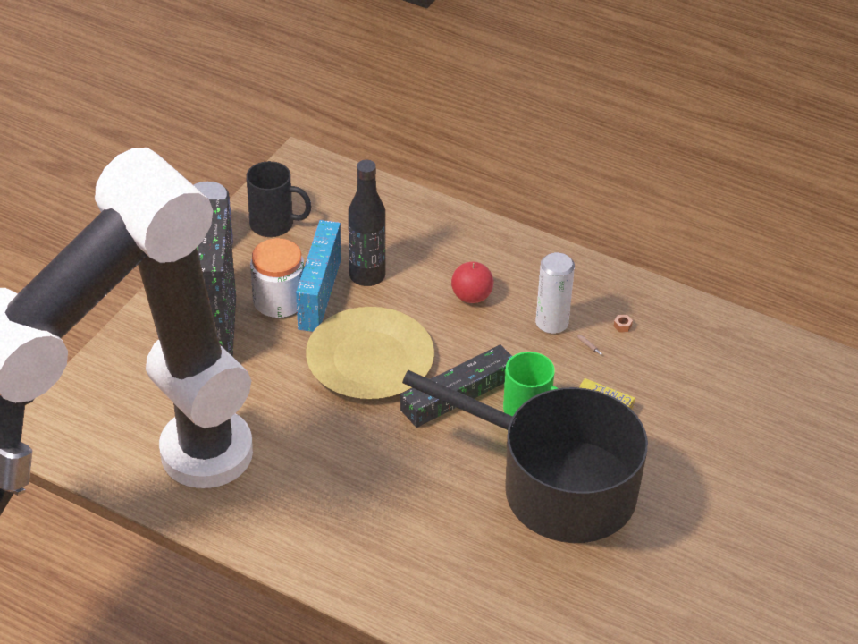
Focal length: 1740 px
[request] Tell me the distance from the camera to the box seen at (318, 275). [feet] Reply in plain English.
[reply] The box seen at (318, 275) sits about 9.0ft away.
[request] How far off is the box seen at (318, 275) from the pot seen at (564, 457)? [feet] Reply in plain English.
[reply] That's roughly 1.6ft.
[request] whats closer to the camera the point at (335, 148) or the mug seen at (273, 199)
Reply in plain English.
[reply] The closer one is the mug seen at (273, 199).
